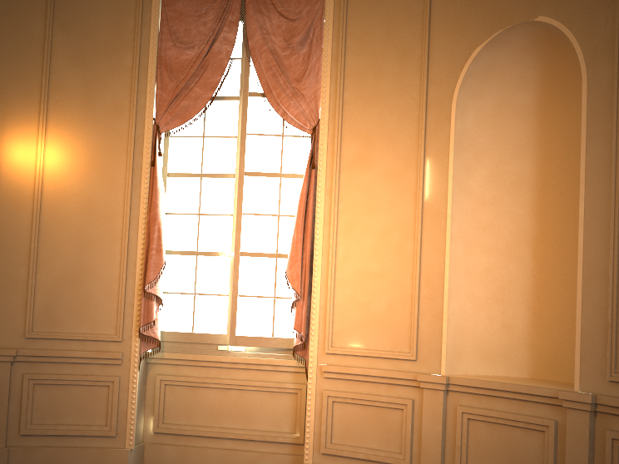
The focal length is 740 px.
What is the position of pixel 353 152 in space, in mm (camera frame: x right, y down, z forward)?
(316, -571, 5358)

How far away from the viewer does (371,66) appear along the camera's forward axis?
5.37 metres

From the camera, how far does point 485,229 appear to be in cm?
502

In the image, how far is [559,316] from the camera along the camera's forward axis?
4.75 metres

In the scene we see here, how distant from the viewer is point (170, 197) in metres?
5.93

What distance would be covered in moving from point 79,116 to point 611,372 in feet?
13.6

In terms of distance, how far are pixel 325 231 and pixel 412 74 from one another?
126 cm

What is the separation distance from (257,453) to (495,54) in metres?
3.35

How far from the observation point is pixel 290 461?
5.49 m

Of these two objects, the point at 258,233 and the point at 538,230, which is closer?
the point at 538,230

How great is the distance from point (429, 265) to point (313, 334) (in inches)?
39.6

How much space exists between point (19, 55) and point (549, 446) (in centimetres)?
461

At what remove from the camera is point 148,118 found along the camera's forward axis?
18.8 ft

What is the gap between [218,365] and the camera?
5.68 m

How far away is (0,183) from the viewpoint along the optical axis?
5492 millimetres

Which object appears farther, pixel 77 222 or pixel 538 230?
pixel 77 222

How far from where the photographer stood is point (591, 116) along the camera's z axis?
167 inches

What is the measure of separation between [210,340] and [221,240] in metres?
0.79

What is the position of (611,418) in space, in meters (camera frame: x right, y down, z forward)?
(1.62, 1.01, 3.91)

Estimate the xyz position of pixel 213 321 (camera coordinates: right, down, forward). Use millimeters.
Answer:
(-751, 700, 5749)
